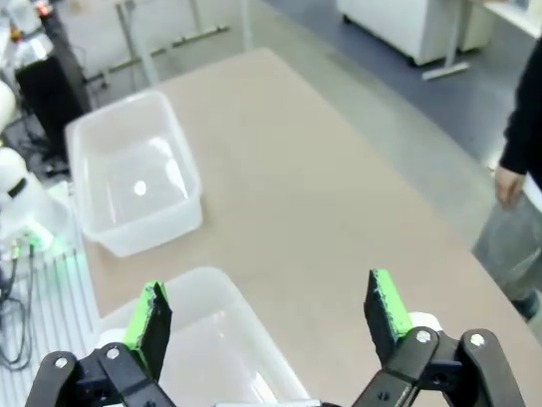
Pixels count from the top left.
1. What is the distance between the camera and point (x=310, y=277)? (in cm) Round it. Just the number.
52
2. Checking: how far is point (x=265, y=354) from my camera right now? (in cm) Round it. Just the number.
46
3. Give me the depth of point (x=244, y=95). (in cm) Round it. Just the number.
73
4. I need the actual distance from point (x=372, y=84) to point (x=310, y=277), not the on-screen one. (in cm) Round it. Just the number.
171
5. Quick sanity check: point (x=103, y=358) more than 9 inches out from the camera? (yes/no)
No.
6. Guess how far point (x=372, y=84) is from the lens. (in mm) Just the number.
1941
